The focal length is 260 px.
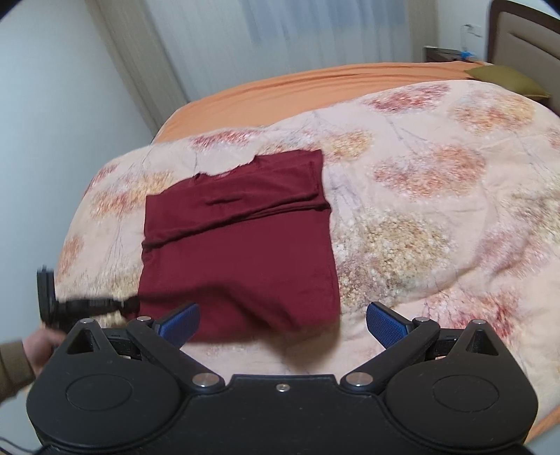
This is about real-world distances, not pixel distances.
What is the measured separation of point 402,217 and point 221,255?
344 mm

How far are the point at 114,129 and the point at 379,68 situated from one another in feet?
7.225

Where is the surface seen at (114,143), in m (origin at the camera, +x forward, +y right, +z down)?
(1.876, -1.518, -0.882)

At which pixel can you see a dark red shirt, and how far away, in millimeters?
(238, 245), 495 millimeters

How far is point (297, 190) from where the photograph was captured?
52.2 cm

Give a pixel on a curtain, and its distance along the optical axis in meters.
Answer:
(210, 42), 1.886 meters

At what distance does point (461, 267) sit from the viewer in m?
0.361

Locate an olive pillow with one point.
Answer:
(508,79)

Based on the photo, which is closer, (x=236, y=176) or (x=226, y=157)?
(x=236, y=176)

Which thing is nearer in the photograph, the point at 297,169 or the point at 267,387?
the point at 267,387

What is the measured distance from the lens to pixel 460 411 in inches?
1.49

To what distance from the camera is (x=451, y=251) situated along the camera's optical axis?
0.377 meters

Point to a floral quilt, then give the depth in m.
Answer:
(420,196), 0.456 m

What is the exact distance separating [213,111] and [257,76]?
1403 millimetres

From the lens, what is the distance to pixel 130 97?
2088 mm

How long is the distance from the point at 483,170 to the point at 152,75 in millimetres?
2802

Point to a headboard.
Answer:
(525, 39)

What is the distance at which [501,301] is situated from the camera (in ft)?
1.012

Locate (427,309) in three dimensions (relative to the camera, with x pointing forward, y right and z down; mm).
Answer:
(357, 227, 107)

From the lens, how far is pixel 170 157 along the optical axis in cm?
70.3

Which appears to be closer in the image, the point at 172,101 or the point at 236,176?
the point at 236,176

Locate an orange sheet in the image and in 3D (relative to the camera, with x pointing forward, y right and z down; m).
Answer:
(280, 91), at (1.155, -0.012, -0.748)

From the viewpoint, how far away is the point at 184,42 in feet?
6.049
